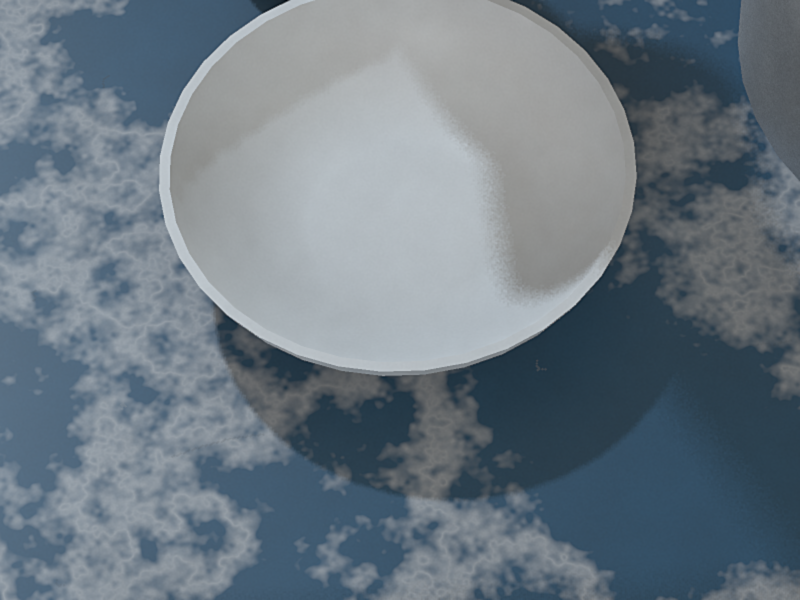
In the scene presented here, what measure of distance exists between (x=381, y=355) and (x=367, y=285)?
3.0 centimetres

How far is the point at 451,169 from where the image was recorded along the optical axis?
34.61 inches

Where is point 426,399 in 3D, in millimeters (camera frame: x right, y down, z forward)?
(7, 28, 842)

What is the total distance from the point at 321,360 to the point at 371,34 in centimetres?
12.2

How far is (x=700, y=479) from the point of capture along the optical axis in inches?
32.56

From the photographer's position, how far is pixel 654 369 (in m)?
0.85

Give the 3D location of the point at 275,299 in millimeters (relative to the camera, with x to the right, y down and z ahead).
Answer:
(-35, 0, 850)

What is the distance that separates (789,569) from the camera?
81.2cm

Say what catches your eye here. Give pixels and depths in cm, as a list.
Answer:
- bowl (397, 180): 87.7 cm

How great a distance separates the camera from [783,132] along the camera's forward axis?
2.861 ft

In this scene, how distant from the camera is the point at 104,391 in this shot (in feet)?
2.77

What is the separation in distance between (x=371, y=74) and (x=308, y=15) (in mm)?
27

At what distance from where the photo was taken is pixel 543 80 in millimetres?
876

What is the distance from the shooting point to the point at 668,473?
0.83m

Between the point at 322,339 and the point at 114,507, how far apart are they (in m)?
0.07

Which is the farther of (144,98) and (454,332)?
(144,98)

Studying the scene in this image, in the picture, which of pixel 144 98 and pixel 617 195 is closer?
pixel 617 195
